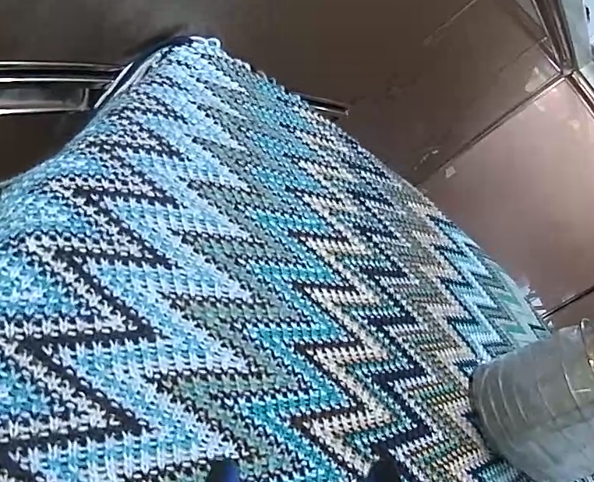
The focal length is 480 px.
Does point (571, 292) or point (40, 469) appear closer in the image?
point (40, 469)

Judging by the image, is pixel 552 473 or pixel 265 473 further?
pixel 552 473

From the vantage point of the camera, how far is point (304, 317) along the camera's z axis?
24.9cm

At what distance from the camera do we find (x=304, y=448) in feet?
0.65

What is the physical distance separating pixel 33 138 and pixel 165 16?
0.449 ft

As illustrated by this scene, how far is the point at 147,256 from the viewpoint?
0.676 feet

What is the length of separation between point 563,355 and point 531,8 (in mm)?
554

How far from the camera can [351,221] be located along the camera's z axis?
34.0 cm

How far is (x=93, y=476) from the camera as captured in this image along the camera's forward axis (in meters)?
0.13

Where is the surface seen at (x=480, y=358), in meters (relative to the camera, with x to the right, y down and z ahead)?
(0.151, 0.092, 0.364)

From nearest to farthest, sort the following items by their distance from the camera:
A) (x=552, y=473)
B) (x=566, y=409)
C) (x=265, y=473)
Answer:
1. (x=265, y=473)
2. (x=566, y=409)
3. (x=552, y=473)

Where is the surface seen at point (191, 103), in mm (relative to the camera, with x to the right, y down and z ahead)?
(-67, -91, 299)

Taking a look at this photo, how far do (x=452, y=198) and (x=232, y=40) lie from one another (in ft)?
2.91

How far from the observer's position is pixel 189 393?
0.18 meters

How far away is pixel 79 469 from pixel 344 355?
0.15 meters

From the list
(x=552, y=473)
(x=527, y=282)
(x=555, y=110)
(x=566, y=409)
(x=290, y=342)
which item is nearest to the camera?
(x=290, y=342)

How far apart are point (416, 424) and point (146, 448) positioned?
16.7cm

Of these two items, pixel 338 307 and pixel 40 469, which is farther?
pixel 338 307

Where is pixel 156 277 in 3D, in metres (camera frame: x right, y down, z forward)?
(-0.061, 0.014, 0.201)

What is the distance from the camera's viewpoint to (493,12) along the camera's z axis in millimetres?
557

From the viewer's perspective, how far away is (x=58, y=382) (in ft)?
0.47

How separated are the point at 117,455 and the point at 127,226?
10.4cm

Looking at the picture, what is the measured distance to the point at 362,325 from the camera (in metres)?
0.28
